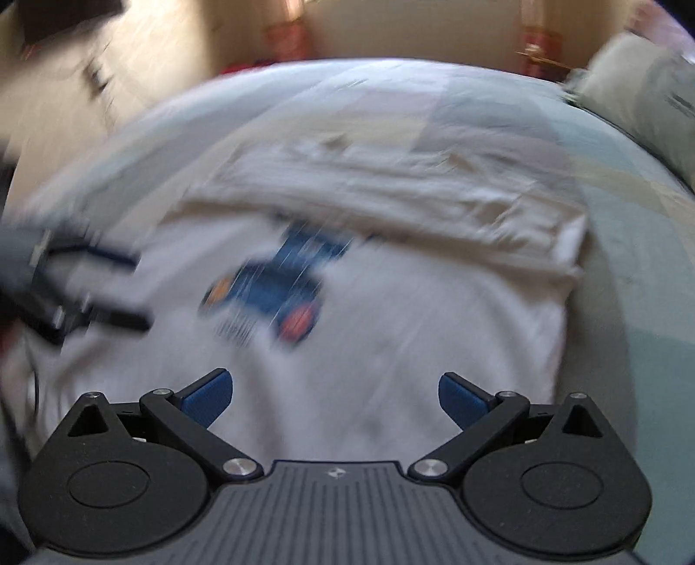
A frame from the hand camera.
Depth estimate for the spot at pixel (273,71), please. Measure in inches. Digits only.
43.8
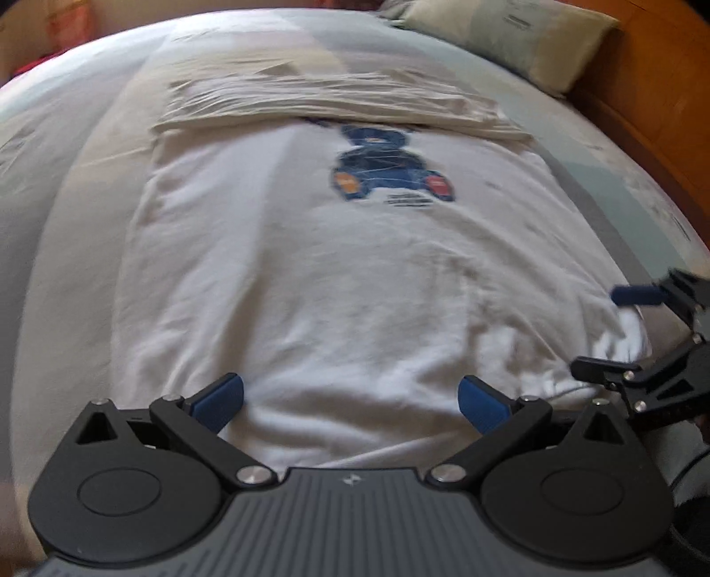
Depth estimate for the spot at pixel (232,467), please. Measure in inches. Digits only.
2.5
